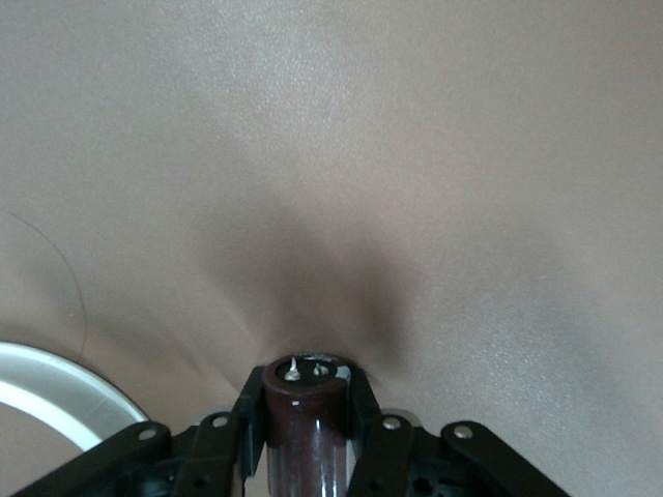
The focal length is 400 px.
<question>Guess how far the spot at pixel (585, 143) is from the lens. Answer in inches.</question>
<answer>5.3 inches</answer>
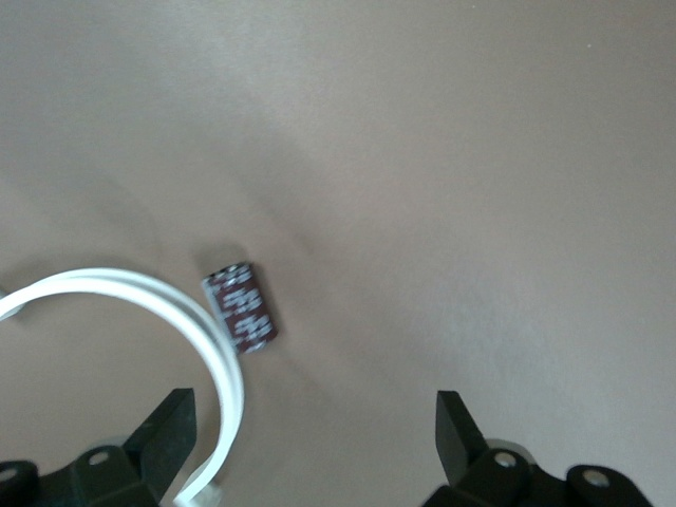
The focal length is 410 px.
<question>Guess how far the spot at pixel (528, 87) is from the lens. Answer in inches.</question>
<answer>9.2 inches</answer>
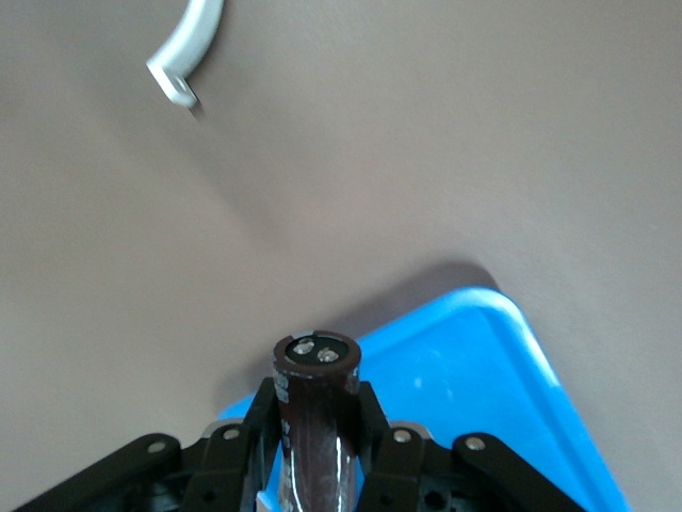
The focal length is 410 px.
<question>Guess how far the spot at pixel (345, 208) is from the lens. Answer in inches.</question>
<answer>11.8 inches</answer>
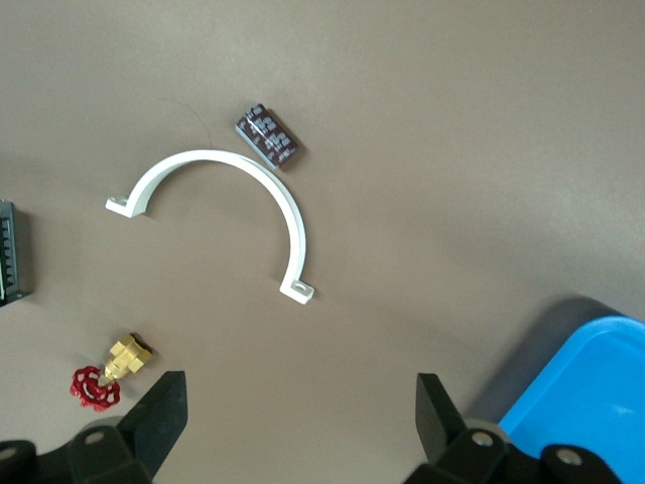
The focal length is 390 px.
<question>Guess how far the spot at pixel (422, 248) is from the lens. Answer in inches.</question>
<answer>13.5 inches</answer>
